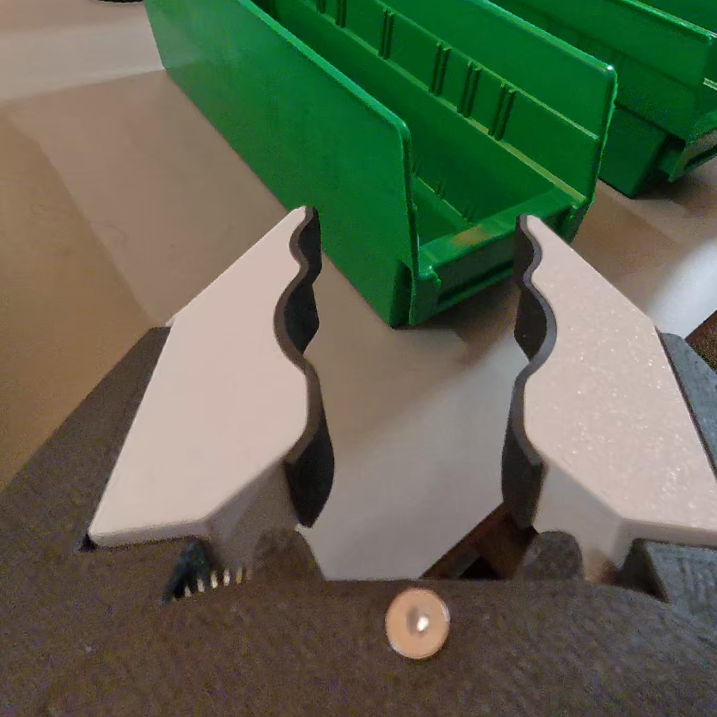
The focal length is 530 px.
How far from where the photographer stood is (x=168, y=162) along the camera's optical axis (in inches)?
11.33

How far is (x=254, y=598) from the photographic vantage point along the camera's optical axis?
5.9cm

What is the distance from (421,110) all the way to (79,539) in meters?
0.26

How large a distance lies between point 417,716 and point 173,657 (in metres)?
0.02

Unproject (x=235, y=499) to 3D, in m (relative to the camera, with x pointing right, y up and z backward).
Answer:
(-0.014, -0.016, -0.071)

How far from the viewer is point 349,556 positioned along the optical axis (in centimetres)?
17.7

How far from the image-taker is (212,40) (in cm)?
23.6

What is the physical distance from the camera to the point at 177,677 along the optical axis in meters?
0.06

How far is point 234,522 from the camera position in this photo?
70mm

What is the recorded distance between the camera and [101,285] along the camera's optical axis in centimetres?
23.6

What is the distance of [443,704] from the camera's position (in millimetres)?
51

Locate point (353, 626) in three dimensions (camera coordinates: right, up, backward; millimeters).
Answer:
(0, -24, -56)

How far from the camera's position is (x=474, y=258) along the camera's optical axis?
0.629 feet

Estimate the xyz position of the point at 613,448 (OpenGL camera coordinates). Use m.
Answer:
(0.035, -0.012, -0.071)
